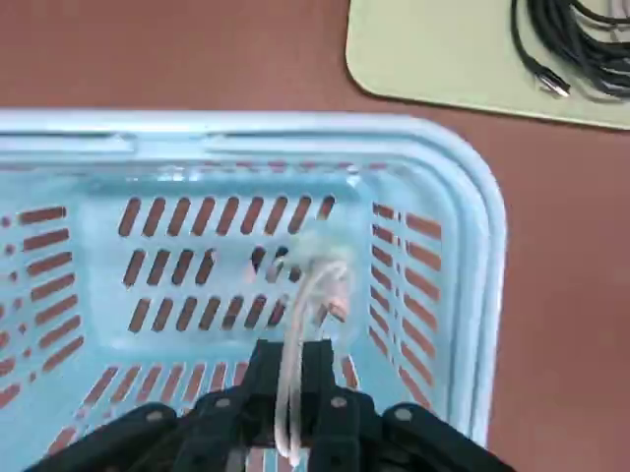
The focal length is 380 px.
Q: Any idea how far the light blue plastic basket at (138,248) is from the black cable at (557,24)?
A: Approximately 42.1 cm
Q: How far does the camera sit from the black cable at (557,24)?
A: Approximately 32.9 cm
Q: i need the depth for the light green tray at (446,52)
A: Approximately 33.6 cm
